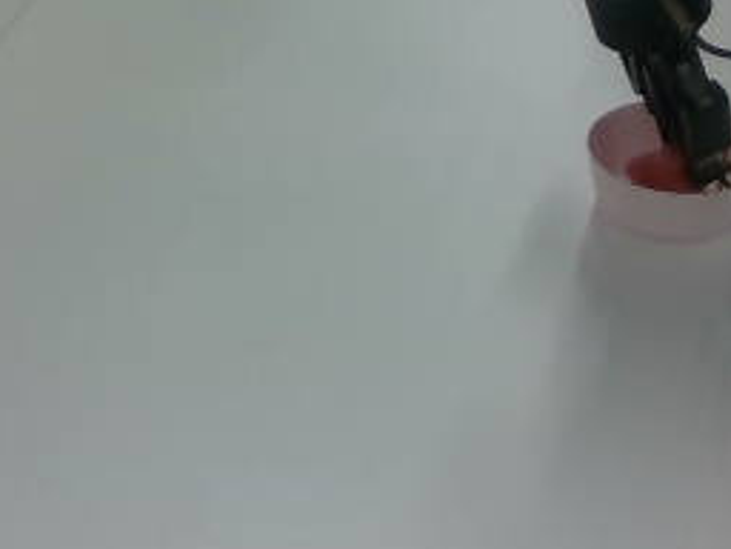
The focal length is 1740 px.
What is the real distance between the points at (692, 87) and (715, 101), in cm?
1.8
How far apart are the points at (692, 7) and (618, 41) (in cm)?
4.9
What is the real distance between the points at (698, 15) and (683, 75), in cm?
4.0
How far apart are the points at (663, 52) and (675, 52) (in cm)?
0.7
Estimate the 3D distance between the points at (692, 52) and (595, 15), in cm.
6.4
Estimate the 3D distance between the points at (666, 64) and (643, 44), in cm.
2.2
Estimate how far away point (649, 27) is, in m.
1.088
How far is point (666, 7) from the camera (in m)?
1.079
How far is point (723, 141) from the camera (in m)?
1.126
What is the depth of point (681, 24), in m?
1.088
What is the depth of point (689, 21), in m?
1.089
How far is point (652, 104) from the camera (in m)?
1.186
